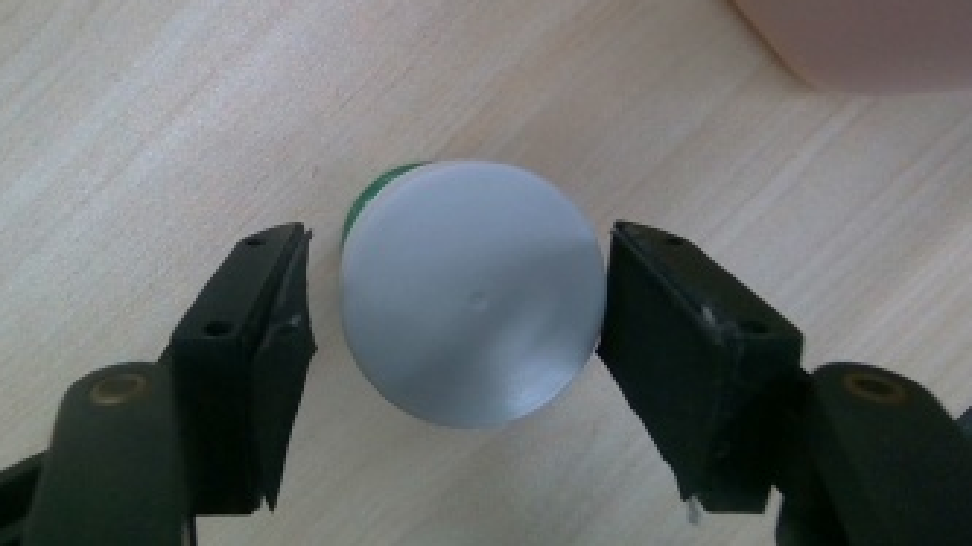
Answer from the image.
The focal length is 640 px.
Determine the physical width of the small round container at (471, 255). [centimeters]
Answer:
3.9 centimeters
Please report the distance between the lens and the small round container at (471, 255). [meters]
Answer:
0.092 meters
